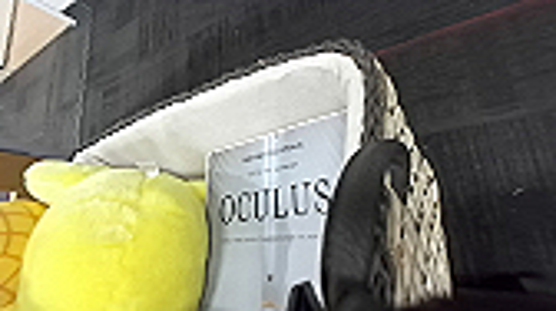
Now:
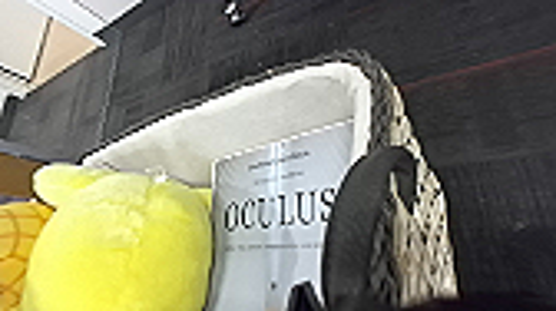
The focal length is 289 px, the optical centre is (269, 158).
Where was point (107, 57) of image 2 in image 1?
[79, 37]
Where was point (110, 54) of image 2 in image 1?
[82, 33]
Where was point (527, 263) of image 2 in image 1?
[526, 229]
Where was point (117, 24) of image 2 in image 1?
[86, 1]
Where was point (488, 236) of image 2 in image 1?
[484, 203]
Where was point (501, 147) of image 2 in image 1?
[498, 107]
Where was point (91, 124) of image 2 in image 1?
[68, 109]
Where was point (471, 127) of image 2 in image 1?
[466, 87]
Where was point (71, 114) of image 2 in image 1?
[48, 100]
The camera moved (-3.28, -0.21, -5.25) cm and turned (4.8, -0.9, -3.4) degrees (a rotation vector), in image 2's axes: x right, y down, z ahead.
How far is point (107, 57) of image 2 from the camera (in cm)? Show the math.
Match in image 1: (79, 37)
Lens distortion: small
With the camera's turn undone = (79, 37) rotated by (-4.8, 0.9, 3.4) degrees = (98, 55)
Disparity in x = 98 - 107 = -9 px, too small to triangulate
Depth by eye ≈ 200.5 cm
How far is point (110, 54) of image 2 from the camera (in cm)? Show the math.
Match in image 1: (82, 33)
Lens distortion: small
With the camera's turn undone = (82, 33) rotated by (-4.8, 0.9, 3.4) degrees = (101, 52)
Disparity in x = 101 - 110 = -9 px, too small to triangulate
Depth by eye ≈ 199.1 cm
